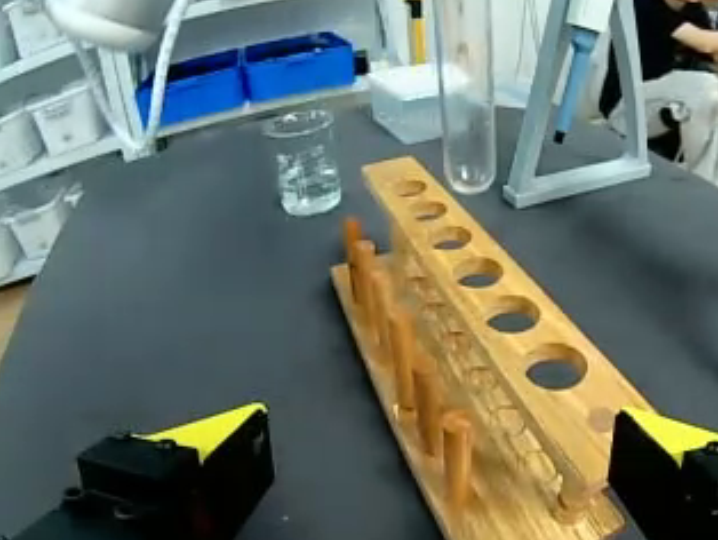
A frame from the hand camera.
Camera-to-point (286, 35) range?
2.13 m
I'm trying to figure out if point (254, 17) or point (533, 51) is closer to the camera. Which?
point (254, 17)
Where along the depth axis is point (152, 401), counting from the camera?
0.28 m
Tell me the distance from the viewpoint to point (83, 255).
0.45 m
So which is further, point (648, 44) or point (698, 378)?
point (648, 44)
